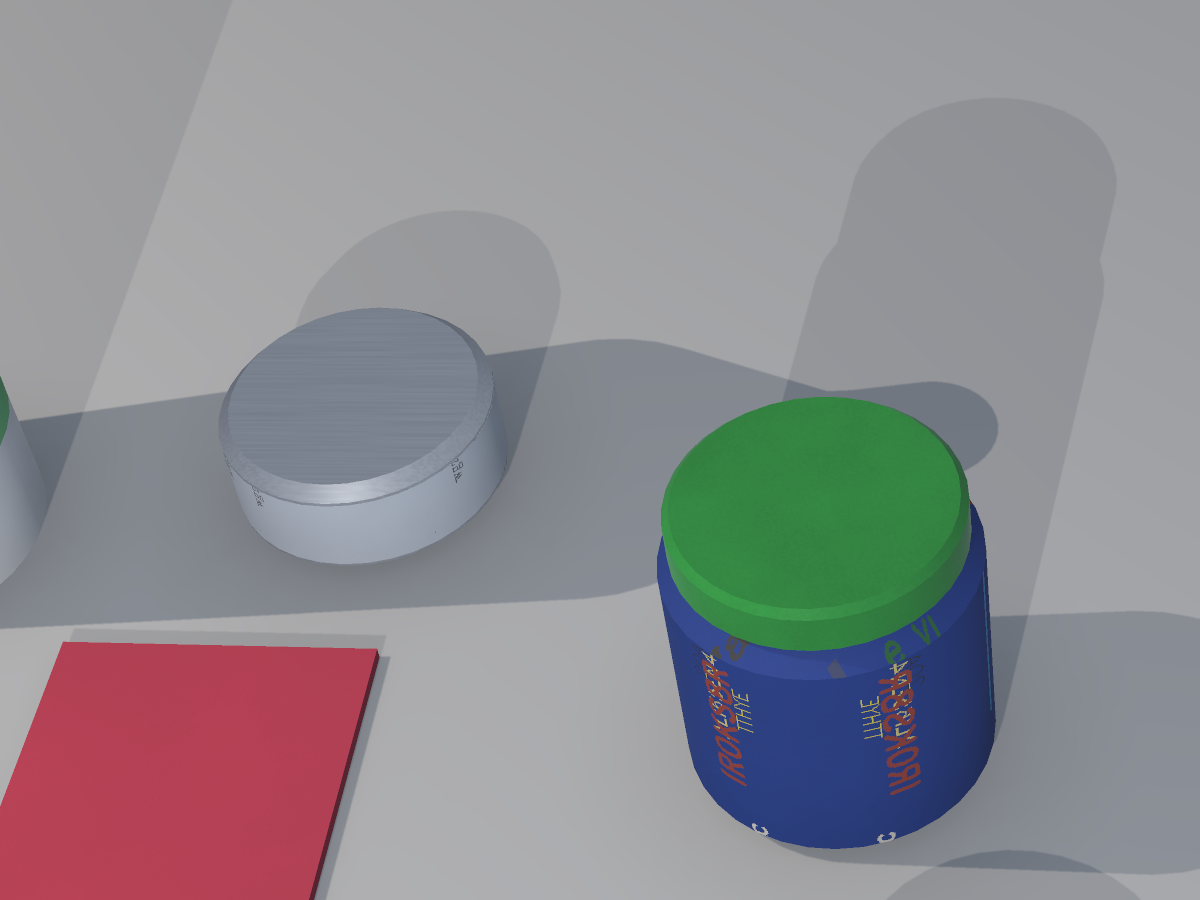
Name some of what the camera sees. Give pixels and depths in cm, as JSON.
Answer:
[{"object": "jar", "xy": [829, 621], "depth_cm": 62.1}]

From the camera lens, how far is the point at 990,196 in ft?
2.833

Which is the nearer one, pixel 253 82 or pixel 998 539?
pixel 998 539

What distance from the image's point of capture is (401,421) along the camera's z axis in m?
0.775

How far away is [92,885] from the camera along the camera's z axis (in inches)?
27.86

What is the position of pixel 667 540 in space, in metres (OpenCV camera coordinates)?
(0.017, 0.022, 0.645)

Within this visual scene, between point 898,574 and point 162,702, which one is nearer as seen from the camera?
point 898,574

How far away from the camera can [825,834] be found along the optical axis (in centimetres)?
67.5

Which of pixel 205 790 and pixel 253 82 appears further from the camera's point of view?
pixel 253 82

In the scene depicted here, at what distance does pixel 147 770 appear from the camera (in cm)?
73.4

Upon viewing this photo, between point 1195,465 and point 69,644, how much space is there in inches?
13.27

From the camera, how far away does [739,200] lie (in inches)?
34.67

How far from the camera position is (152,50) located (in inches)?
39.13

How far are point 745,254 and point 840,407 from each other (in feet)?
0.659

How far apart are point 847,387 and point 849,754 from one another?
18.5cm

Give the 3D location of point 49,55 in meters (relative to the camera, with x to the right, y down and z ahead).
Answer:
(-0.212, -0.152, 1.001)

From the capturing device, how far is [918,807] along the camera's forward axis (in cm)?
67.3

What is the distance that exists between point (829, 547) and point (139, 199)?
0.385 meters
